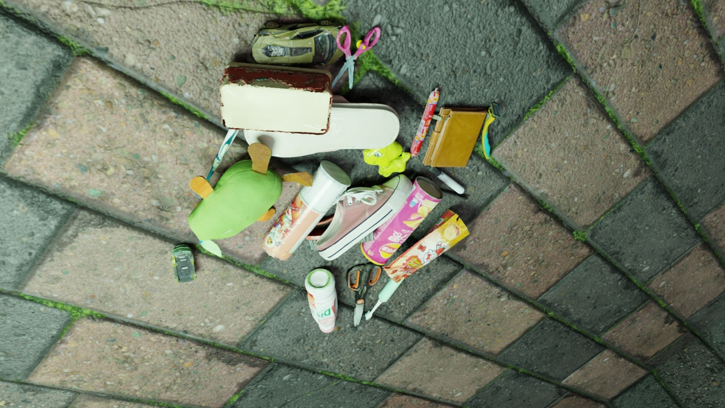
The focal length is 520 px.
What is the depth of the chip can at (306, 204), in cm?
102.4
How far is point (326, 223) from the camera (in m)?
1.06
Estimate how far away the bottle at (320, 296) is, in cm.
123.0
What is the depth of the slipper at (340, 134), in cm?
91.7
